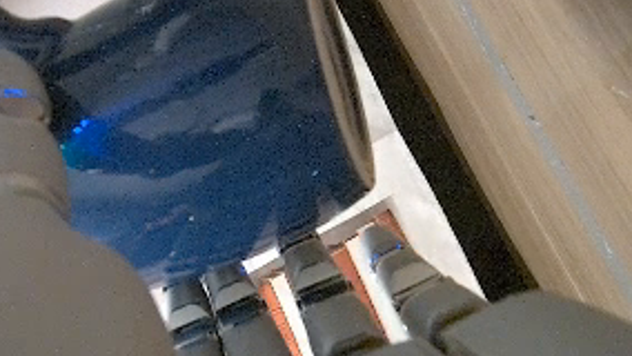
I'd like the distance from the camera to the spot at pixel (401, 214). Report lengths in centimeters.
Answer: 53.6 cm
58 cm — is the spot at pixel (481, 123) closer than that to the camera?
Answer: yep
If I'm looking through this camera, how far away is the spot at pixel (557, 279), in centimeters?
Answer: 43.8 cm
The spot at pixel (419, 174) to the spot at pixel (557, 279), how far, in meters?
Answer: 0.151 m
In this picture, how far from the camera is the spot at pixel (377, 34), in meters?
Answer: 0.586 m
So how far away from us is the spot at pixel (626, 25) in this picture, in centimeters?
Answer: 20.3 cm
